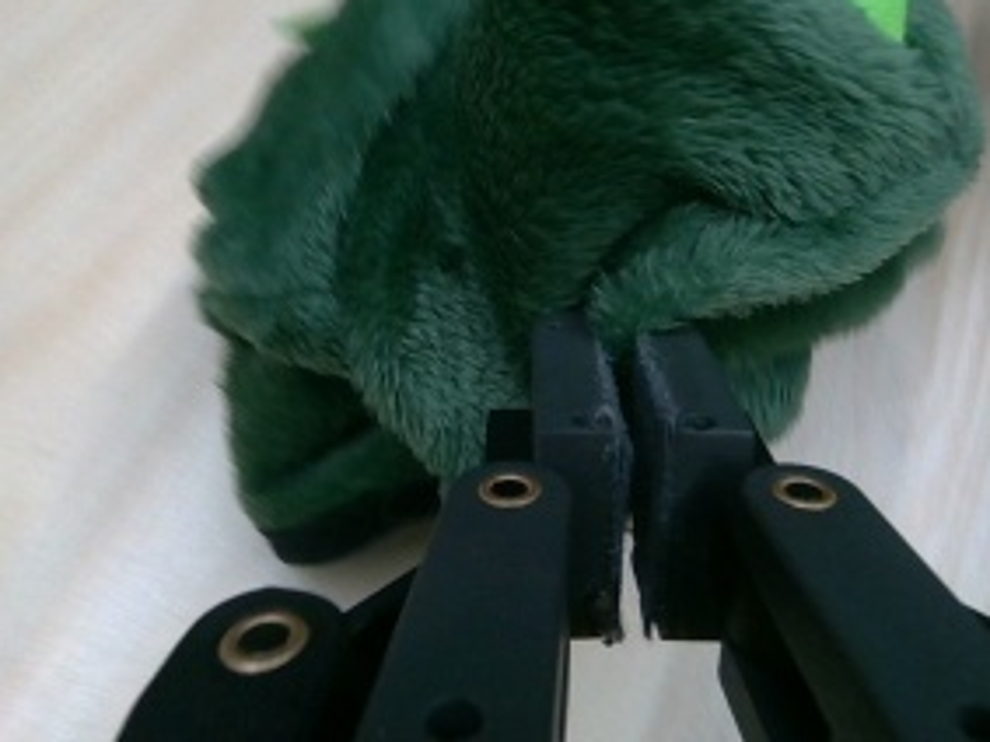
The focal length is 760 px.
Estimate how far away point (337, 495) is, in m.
0.13
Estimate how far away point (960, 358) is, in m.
0.19
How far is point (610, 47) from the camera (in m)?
0.09
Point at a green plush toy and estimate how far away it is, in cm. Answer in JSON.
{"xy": [620, 110], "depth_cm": 9.2}
